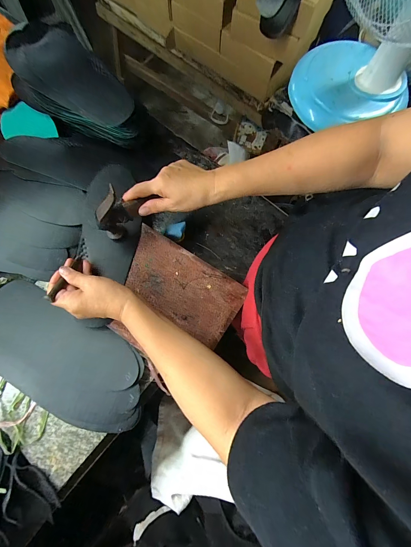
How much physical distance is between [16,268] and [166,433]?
1.559ft

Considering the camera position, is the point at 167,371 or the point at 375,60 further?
the point at 375,60

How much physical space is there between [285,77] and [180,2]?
0.43m

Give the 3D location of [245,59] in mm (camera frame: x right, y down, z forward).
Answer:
(127, -689, 791)

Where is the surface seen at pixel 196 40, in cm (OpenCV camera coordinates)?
(-3.3, -83.4, 87.0)

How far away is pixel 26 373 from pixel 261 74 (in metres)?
1.00

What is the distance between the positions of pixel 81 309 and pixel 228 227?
0.964ft

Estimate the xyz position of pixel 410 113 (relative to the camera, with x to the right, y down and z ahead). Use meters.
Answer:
(0.214, -0.168, 0.264)

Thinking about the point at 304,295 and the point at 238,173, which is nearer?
the point at 304,295

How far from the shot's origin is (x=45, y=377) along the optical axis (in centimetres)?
39.0

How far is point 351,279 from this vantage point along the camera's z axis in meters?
0.23

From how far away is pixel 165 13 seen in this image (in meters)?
0.86

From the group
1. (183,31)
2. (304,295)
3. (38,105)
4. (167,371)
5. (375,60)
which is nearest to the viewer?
(304,295)

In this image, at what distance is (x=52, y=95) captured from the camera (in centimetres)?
42.1

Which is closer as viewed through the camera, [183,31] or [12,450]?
[12,450]

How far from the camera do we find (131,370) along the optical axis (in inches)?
16.08

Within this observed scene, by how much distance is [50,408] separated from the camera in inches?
15.57

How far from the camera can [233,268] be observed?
0.48 m

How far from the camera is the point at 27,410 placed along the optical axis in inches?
15.95

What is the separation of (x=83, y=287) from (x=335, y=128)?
1.255ft

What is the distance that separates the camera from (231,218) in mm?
493

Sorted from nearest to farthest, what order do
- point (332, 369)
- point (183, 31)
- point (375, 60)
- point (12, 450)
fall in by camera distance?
1. point (332, 369)
2. point (12, 450)
3. point (375, 60)
4. point (183, 31)

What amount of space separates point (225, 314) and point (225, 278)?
0.06 m
